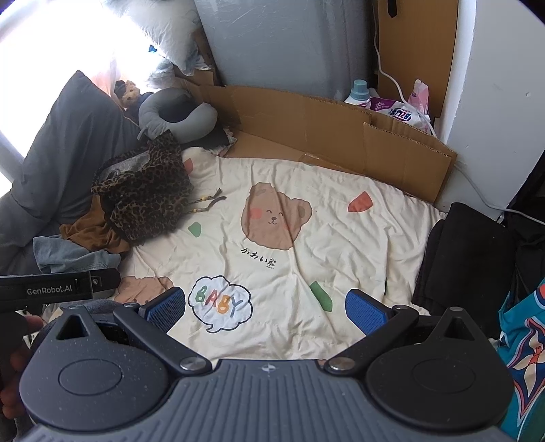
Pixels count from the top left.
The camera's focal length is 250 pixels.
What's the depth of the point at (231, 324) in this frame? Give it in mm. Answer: 545 millimeters
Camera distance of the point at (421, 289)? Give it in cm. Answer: 48 centimeters
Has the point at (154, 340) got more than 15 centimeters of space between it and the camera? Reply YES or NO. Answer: NO
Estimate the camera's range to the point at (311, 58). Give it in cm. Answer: 54 centimeters
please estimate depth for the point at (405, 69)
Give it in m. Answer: 0.59 meters
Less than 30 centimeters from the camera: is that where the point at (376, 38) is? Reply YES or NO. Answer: NO
